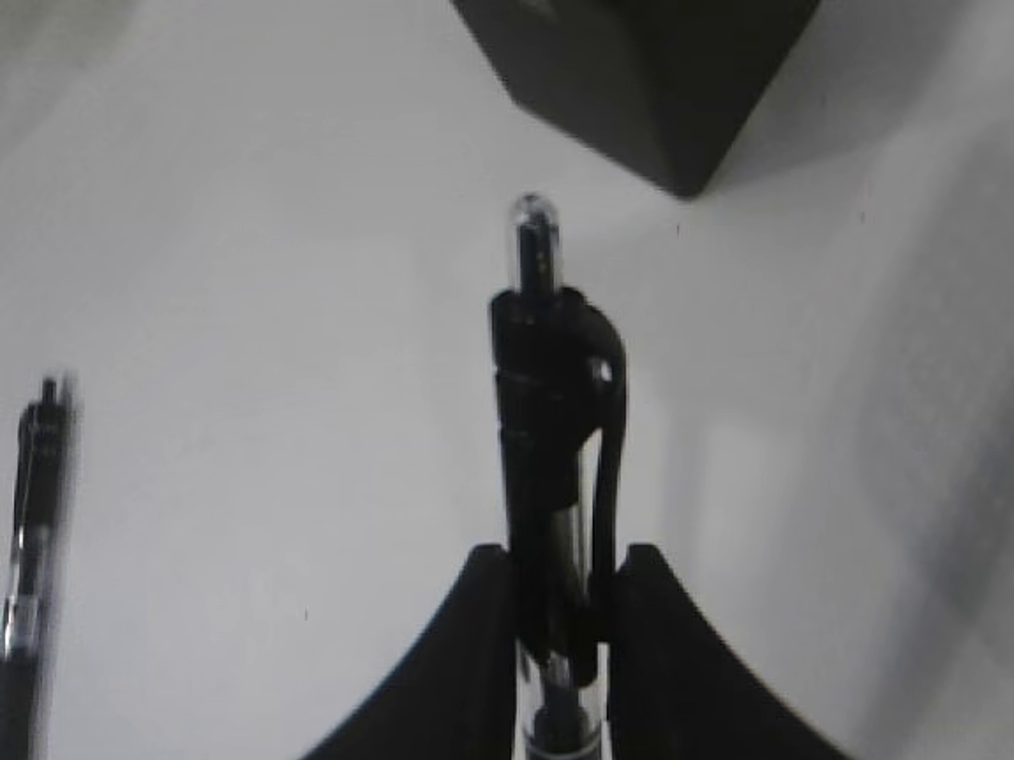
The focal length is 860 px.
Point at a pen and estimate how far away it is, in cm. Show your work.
Position in the image: (558, 351)
Edge pixels: (507, 524), (613, 517)
Apparent span = √((613 − 507)² + (524 − 517)²) = 106 px
Real span ≈ 1.3 cm
Depth = focal length × real span ÷ apparent span = 860 × 1.3 ÷ 106 = 10.5 cm
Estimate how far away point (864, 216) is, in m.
0.25
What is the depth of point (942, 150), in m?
0.25
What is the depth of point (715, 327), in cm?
25.7
